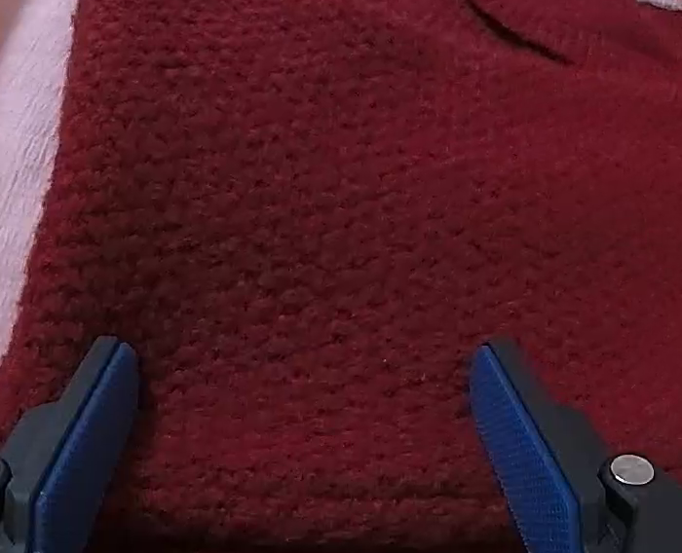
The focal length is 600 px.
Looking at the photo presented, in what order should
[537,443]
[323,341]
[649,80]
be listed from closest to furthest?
1. [537,443]
2. [323,341]
3. [649,80]

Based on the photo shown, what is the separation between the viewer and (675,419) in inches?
4.69

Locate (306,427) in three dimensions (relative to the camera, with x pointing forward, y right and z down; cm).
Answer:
(10.7, -0.6, 2.8)

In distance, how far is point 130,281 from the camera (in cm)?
11.1

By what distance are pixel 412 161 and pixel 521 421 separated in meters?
0.074

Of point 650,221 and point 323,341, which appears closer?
point 323,341

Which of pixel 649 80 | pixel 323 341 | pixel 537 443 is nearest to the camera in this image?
pixel 537 443

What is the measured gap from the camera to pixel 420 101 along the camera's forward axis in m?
0.155

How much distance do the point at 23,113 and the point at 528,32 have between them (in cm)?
17.1

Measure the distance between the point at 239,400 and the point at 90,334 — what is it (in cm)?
3.0

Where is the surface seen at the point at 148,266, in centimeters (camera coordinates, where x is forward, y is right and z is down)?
(11.4, -3.8, -0.1)

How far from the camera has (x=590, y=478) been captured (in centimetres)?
7.6

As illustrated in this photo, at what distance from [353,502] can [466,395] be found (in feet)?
0.106

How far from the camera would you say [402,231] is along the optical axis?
133mm

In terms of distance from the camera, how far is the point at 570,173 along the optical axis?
15.3 cm

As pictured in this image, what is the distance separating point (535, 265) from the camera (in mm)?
136

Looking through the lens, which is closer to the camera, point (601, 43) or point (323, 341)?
point (323, 341)

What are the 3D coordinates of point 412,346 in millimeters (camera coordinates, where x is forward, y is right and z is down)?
(120, 14, 14)

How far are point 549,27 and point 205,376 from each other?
0.579 ft

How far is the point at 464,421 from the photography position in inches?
4.46

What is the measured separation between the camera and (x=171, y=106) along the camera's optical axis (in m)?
0.130

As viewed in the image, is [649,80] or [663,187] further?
[649,80]

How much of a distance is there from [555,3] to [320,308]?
16.9 centimetres
